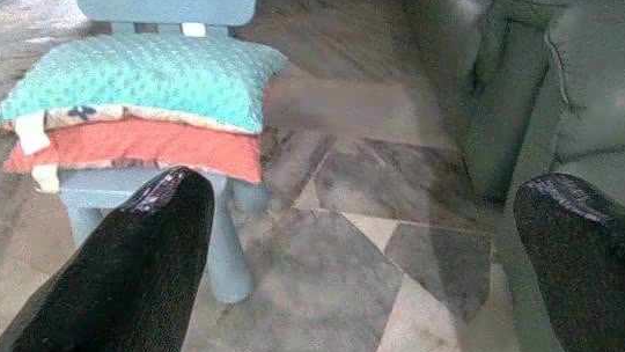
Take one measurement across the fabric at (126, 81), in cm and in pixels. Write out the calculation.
Real span ≈ 41.5 cm
Edge pixels: (22, 79), (265, 84)
Apparent span = √((265 − 22)² + (84 − 79)²) = 243 px
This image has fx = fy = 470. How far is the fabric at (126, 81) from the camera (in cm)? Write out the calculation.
Depth = focal length × real span / apparent span = 470 × 41.5 / 243 = 80.3 cm
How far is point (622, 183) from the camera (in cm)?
62.0
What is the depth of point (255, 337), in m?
0.939
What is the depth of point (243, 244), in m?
1.116
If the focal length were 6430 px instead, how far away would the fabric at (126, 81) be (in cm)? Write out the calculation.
Depth = focal length × real span / apparent span = 6430 × 41.5 / 243 = 1098.1 cm
